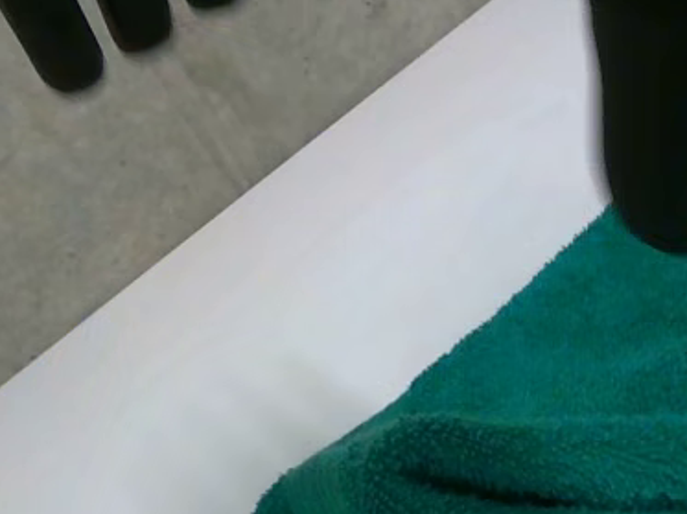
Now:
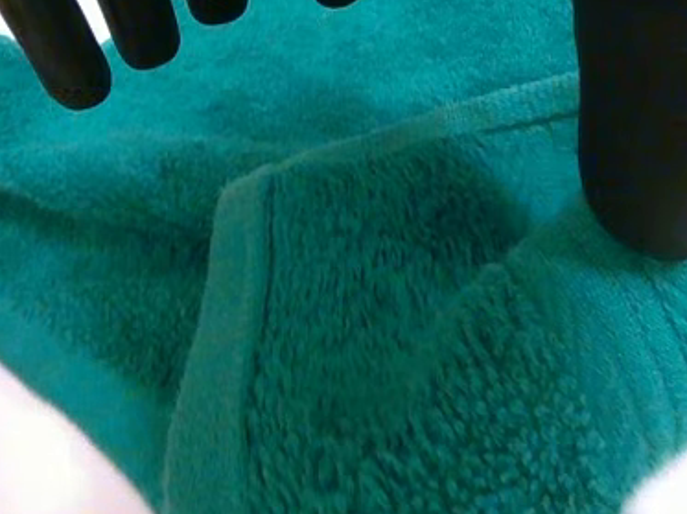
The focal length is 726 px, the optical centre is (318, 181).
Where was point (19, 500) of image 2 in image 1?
out of view
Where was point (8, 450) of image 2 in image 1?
out of view
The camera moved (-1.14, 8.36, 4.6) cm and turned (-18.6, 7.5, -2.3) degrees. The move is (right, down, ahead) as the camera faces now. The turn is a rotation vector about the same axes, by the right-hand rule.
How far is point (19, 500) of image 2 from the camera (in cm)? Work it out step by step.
Match in image 1: out of view, so can't triangulate
Depth by eye ≈ 19.7 cm
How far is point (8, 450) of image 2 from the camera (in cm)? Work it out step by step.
Match in image 1: out of view, so can't triangulate
Depth by eye ≈ 20.6 cm
